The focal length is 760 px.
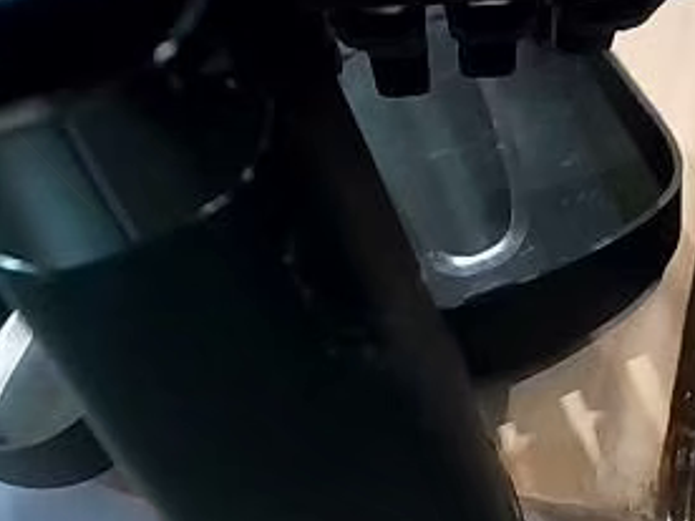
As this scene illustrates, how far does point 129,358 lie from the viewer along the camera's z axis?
61 mm

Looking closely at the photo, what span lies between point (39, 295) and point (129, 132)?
0.051ft

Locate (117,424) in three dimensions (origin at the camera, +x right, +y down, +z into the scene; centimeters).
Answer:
(-1.9, 1.4, 6.6)

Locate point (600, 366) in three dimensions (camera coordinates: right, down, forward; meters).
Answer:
(0.075, 0.031, 0.220)

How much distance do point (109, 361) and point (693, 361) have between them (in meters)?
0.202

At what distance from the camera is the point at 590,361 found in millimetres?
224

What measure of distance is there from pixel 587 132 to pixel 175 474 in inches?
8.01

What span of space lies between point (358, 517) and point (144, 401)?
0.077ft

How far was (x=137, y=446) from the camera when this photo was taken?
0.066 meters

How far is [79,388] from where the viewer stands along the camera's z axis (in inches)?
2.56

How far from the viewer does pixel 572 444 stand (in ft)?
0.711

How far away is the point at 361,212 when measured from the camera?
64 mm

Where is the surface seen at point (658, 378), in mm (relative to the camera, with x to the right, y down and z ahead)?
(89, 34, 212)

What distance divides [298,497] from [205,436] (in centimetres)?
1.1

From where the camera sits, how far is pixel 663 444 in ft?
0.676

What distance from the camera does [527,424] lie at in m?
0.225

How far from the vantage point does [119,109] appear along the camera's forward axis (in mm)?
54
